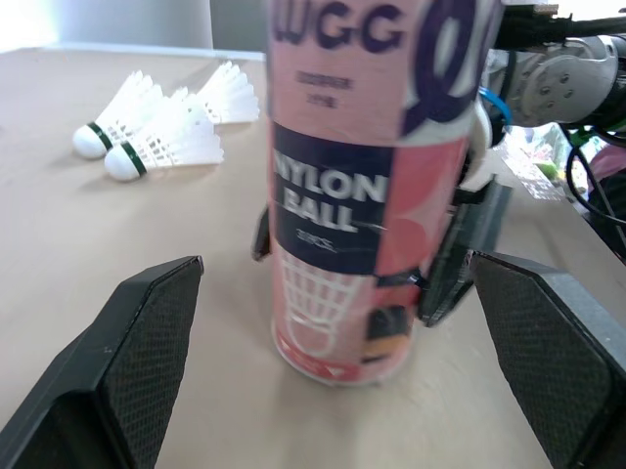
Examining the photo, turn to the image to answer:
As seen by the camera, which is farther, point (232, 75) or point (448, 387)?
point (232, 75)

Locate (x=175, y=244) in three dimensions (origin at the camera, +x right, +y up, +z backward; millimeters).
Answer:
(-79, -6, -219)

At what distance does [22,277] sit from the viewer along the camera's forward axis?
191mm

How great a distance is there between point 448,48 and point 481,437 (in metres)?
0.127

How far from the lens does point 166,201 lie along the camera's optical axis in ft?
0.854

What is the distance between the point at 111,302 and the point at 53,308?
0.444 ft

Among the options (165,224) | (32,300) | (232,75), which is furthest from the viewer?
(232,75)

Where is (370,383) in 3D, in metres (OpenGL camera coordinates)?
(0.022, -0.059, -0.150)

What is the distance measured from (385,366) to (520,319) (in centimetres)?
7.8

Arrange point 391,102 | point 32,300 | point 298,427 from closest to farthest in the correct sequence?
point 391,102, point 298,427, point 32,300

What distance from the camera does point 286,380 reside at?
15.0 cm

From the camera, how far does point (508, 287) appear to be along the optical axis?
0.084 metres

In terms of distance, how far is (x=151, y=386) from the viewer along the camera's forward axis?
0.069m

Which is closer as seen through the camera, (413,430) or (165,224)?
(413,430)

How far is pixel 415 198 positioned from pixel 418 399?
0.277 feet

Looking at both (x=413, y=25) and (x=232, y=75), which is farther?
(x=232, y=75)

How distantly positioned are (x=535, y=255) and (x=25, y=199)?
1.085 feet

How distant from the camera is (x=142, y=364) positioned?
0.067 m

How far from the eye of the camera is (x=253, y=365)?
15.4 centimetres

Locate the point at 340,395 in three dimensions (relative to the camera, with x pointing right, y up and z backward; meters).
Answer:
(0.010, -0.062, -0.145)

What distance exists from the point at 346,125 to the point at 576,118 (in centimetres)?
26.3

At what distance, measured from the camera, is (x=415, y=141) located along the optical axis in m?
0.094

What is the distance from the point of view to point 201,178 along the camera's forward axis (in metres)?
0.290
